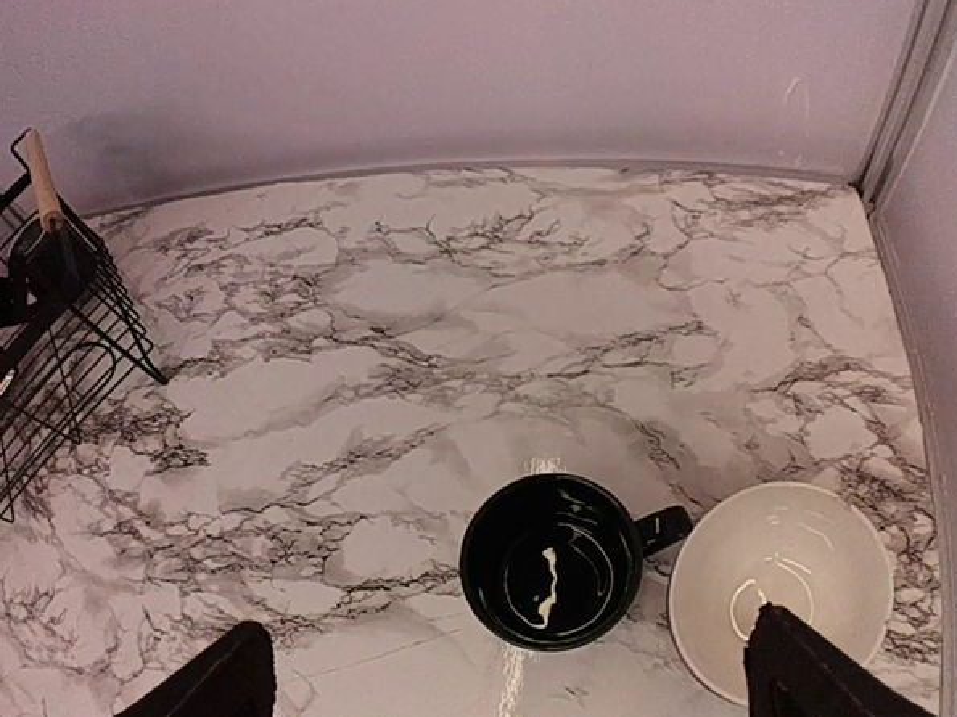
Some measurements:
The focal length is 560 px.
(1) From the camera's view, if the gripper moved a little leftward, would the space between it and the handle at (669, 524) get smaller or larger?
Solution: Larger
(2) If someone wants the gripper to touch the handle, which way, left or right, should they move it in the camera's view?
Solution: Right
